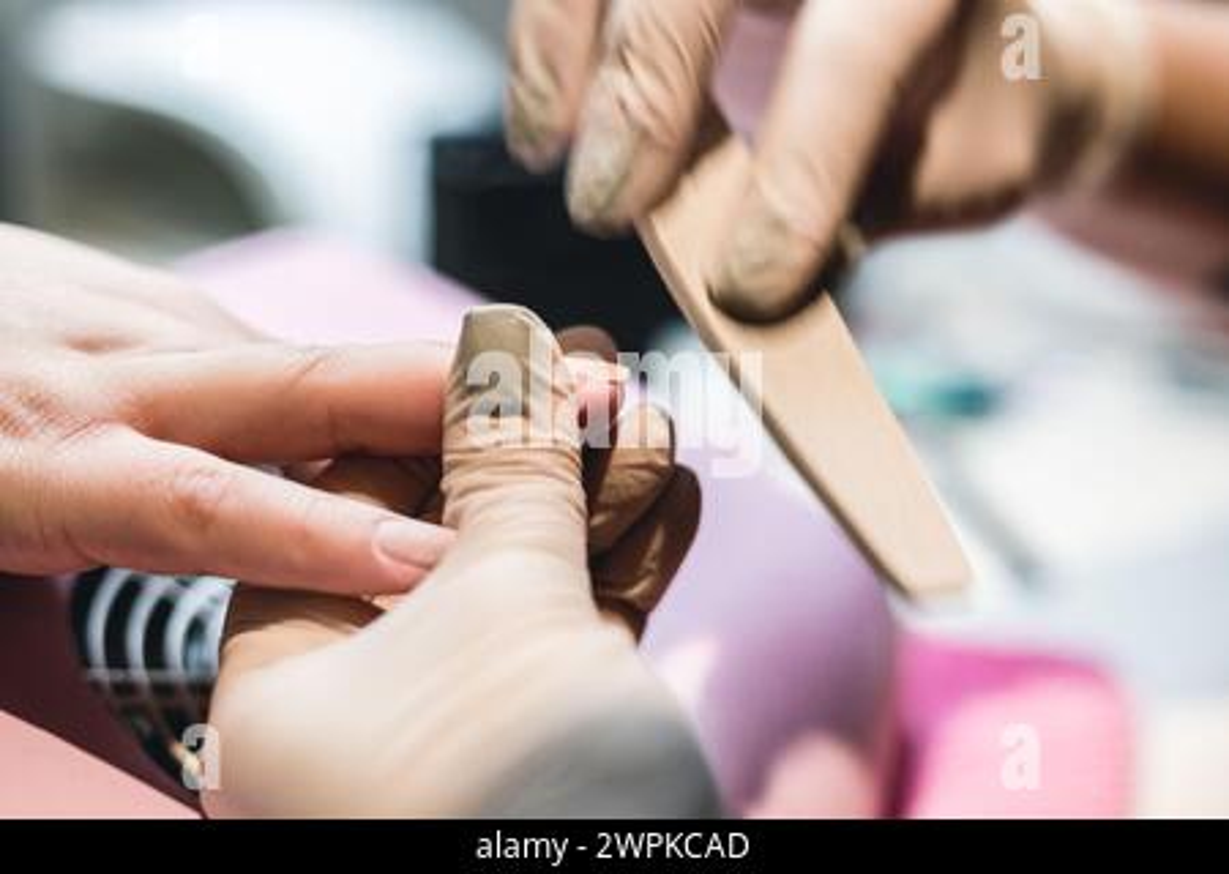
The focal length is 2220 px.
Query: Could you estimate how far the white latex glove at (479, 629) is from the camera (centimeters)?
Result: 51.6 centimeters
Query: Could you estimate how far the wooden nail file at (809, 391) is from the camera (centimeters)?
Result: 61.9 centimeters
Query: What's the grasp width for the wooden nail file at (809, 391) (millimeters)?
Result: 31 millimeters
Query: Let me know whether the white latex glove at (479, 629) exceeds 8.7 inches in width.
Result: no
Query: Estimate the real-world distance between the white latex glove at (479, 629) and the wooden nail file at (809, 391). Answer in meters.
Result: 0.145 meters
